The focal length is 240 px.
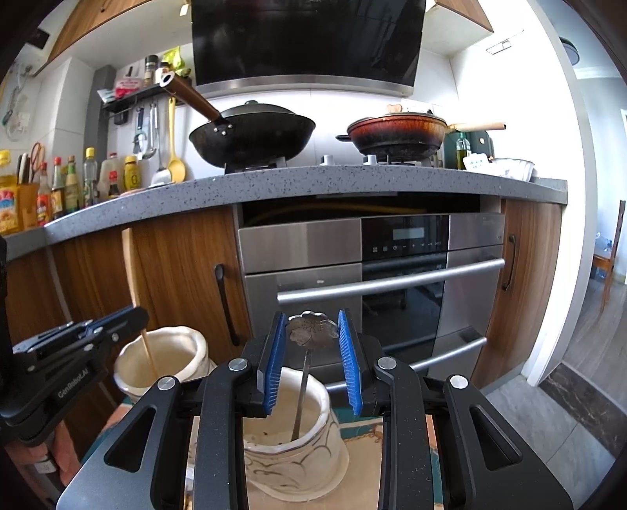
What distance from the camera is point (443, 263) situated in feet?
1.446

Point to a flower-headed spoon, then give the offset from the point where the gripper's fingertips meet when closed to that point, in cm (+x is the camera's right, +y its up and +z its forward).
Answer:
(312, 333), offset (-0.2, -0.1, -1.0)

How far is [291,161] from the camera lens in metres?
0.876

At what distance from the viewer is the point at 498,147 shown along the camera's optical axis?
29.48 inches

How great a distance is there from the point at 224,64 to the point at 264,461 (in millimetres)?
1033

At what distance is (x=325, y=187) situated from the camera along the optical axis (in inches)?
13.31

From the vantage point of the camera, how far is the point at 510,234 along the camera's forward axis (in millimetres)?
461

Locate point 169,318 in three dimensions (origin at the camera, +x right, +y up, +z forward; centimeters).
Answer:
(-26.6, -10.8, 37.7)

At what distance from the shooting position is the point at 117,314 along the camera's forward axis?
13.1 centimetres

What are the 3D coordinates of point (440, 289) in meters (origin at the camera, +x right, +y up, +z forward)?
(0.266, -0.063, 0.456)

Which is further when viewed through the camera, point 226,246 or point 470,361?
point 470,361

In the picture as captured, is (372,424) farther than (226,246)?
No

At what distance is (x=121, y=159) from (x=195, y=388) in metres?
1.069

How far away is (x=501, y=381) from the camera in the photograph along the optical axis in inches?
25.66

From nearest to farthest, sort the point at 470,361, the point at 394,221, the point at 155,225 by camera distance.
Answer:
the point at 155,225 → the point at 394,221 → the point at 470,361

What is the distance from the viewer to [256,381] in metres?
0.074

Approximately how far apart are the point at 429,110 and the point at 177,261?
1.167 m

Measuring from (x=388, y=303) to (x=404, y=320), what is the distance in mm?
63
